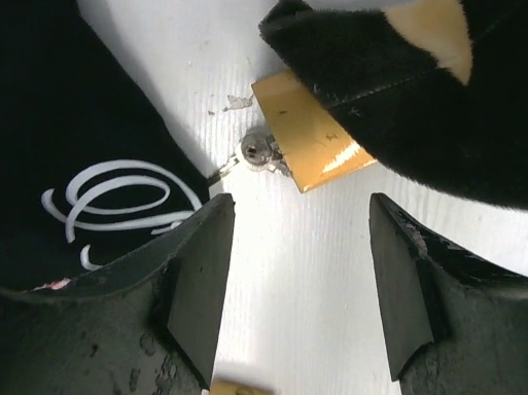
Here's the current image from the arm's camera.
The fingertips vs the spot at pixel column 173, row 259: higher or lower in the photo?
higher

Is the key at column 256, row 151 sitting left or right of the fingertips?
left

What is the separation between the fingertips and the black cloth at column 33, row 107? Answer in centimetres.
12.7 centimetres

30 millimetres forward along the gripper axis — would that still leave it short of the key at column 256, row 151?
yes

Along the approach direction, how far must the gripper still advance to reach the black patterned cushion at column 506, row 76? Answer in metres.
0.040 metres

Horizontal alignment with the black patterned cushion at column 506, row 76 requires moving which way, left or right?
right

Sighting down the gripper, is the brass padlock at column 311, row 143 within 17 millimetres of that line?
no

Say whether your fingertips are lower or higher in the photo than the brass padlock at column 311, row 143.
lower

